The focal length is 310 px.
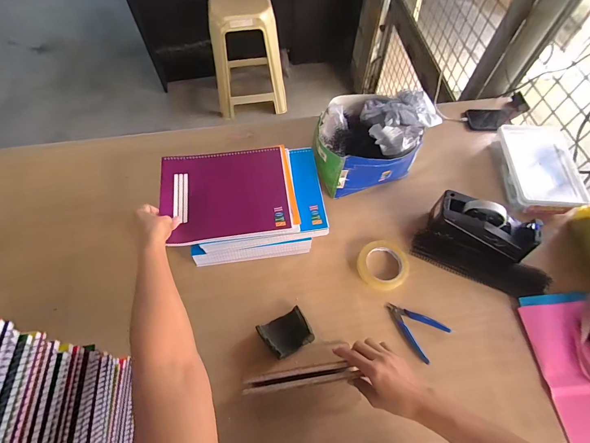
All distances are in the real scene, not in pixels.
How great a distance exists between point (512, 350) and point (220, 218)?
0.64 metres

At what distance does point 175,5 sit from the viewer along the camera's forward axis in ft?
7.20

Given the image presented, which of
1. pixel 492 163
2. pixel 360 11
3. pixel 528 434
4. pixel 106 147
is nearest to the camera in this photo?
pixel 528 434

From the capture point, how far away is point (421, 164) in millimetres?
815

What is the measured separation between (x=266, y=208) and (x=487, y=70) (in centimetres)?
87.1

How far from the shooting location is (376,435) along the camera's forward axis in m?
0.54

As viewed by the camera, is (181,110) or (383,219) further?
(181,110)

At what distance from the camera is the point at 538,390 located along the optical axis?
1.941 feet

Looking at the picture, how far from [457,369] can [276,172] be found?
531mm

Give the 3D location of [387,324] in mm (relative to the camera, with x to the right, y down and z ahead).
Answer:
(189, 210, 629)

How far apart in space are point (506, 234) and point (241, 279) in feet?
1.90

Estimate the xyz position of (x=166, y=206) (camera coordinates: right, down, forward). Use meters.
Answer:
(-0.252, -0.030, 0.604)

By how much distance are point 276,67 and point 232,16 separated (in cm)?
38.4

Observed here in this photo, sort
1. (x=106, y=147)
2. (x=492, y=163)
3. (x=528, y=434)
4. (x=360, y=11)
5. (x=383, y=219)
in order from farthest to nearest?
(x=360, y=11), (x=106, y=147), (x=492, y=163), (x=383, y=219), (x=528, y=434)

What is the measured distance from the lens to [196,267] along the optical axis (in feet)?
2.21

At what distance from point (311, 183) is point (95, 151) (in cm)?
70.9

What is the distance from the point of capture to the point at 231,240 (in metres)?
0.60

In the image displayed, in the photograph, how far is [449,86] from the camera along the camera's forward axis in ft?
4.14

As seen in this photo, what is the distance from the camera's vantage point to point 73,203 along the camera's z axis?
0.68 meters

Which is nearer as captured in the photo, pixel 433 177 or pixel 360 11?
pixel 433 177

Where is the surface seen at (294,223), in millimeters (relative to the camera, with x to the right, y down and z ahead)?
(0, 4, 596)

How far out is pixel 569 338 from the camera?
634mm

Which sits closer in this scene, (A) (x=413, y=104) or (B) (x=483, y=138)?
(A) (x=413, y=104)
